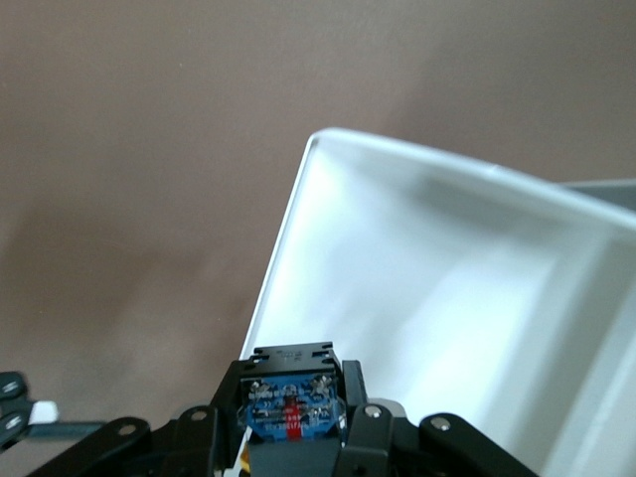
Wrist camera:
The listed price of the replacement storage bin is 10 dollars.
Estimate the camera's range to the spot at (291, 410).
Roughly 13.5 centimeters
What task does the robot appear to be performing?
The gripper appears to be positioned at the edge of a white container, possibly to grasp or move it.
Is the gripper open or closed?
It appears to be open.
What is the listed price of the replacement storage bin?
The listed price of the replacement storage bin is 10 dollars.
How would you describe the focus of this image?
The image is somewhat soft and blurry, particularly away from the gripper.
